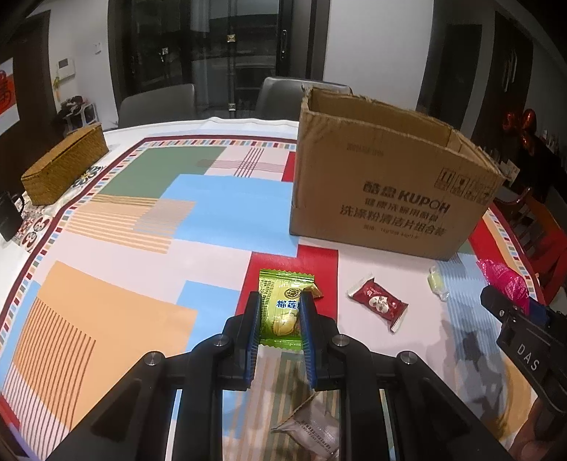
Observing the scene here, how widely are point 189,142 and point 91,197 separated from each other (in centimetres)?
26.4

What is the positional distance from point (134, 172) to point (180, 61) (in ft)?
4.433

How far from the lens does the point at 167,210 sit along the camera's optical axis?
29.8 cm

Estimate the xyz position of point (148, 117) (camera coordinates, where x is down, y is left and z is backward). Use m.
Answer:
(-0.441, 0.512, -0.670)

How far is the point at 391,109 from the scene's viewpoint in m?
0.261

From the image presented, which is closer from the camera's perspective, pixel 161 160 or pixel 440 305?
pixel 440 305

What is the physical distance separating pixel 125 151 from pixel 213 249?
18.71 inches

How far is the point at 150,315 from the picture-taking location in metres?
0.185

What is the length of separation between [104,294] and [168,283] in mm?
89

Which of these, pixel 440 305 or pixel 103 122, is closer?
pixel 440 305

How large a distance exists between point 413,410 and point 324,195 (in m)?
0.201

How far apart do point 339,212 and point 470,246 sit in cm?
26.5

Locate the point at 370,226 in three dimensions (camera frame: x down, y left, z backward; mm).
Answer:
(-6, -97, -238)

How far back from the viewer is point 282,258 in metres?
0.247

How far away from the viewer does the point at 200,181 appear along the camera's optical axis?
13.91 inches

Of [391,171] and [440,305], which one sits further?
[440,305]

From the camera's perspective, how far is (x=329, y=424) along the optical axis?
0.112 meters

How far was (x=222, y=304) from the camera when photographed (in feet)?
0.668

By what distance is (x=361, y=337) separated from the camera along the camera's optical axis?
18.6 centimetres

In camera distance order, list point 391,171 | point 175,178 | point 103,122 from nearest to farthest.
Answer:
point 391,171 < point 175,178 < point 103,122

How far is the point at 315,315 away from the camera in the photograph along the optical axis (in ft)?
0.301

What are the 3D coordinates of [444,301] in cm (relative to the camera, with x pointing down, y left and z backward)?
(8.3, -19.6, -21.2)

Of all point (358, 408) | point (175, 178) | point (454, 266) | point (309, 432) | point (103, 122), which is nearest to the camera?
point (358, 408)
